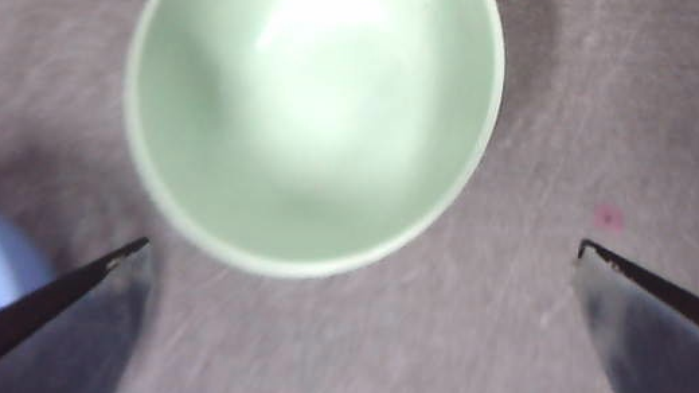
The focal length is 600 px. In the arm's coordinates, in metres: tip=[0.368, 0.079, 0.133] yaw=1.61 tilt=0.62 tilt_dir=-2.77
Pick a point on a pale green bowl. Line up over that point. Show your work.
Pale green bowl: pixel (317, 62)
Where the gripper would land: (430, 261)
Error right in the image ~ -0.047 m
Error up in the image ~ 0.084 m
Image right, in the arm's axes = (cos(yaw), sin(yaw)) = (cos(1.61), sin(1.61)) = (-0.039, 0.999)
Image up, in the arm's axes = (-sin(yaw), cos(yaw)) = (-0.999, -0.039)
Move = error right * image right + error up * image up = -0.047 * (-0.039, 0.999) + 0.084 * (-0.999, -0.039) = (-0.082, -0.050) m
Goal = tip + move = (0.368, 0.079) + (-0.082, -0.050) = (0.286, 0.029) m
Distance to move = sqrt((-0.082)**2 + (-0.050)**2) = 0.096 m
Lined up already (within 0.02 m)? 0.096 >= 0.02, so no
